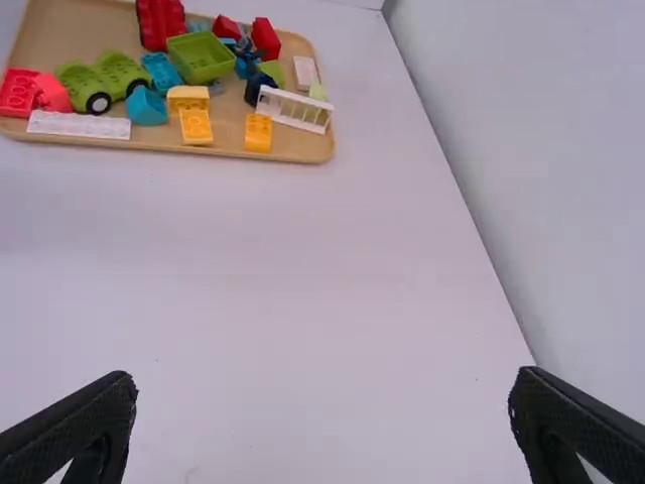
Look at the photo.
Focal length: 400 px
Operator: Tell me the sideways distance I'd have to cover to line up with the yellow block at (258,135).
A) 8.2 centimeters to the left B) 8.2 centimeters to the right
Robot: A
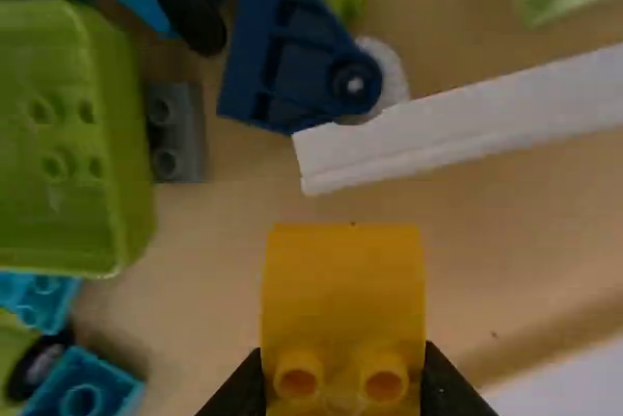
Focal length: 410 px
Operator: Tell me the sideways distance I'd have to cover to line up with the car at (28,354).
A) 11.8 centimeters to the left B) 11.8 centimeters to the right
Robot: A
